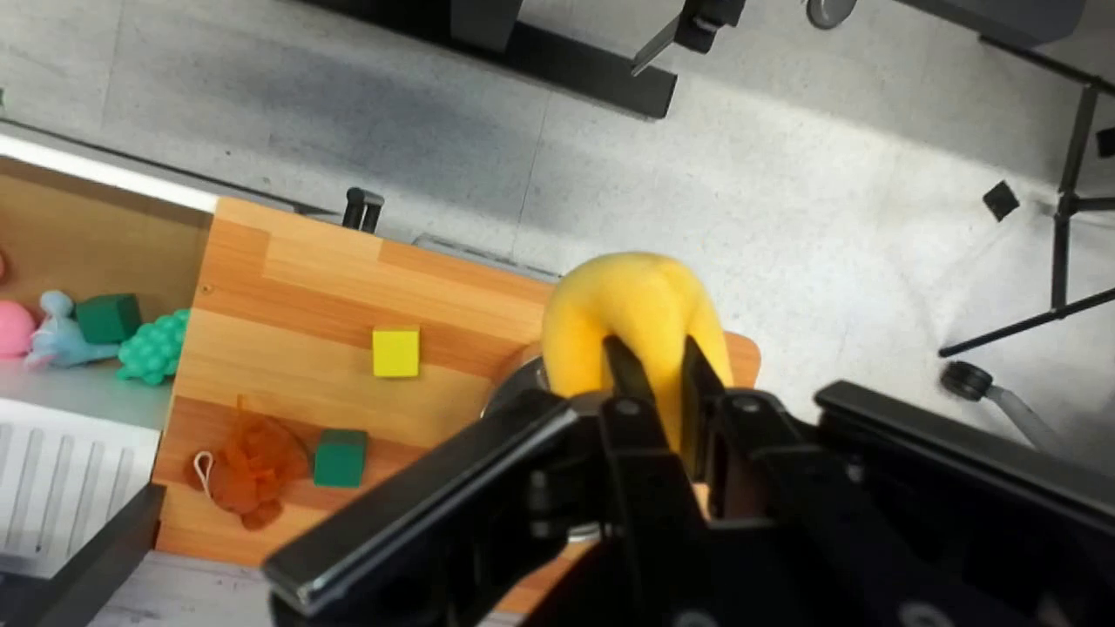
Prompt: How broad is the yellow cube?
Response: About 30 mm across.

